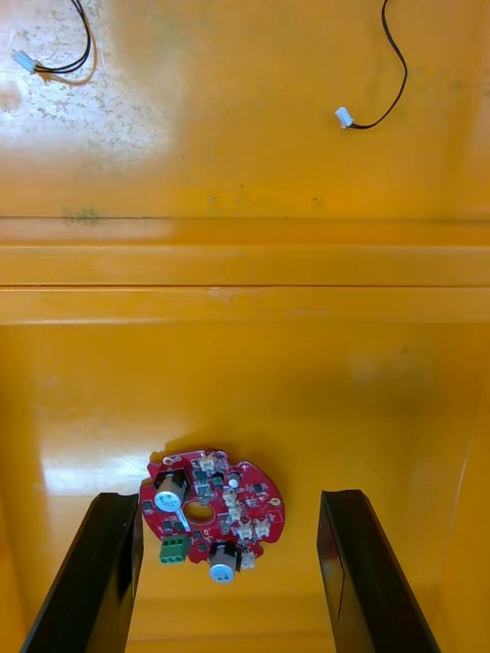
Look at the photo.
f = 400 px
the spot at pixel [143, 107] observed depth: 18.7 cm.
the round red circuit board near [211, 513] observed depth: 25.3 cm.
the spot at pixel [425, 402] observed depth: 24.5 cm.
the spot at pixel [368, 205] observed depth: 20.4 cm.
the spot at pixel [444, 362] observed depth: 23.7 cm.
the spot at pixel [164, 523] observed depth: 25.6 cm.
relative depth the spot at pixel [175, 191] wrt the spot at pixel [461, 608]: -7.3 cm.
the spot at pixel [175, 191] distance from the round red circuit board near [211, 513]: 19.6 cm.
